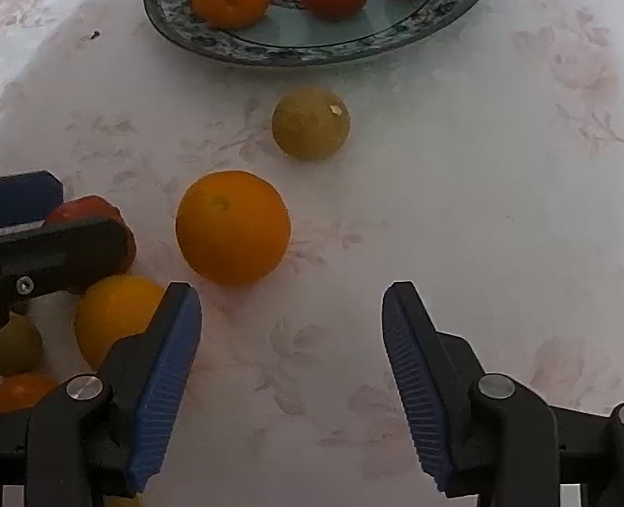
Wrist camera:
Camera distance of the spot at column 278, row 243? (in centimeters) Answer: 14.3
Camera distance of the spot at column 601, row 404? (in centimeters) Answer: 12.5
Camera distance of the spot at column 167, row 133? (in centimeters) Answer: 18.9
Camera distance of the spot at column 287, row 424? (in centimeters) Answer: 13.9
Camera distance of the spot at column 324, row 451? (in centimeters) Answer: 13.5
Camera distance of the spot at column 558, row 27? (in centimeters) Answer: 18.3
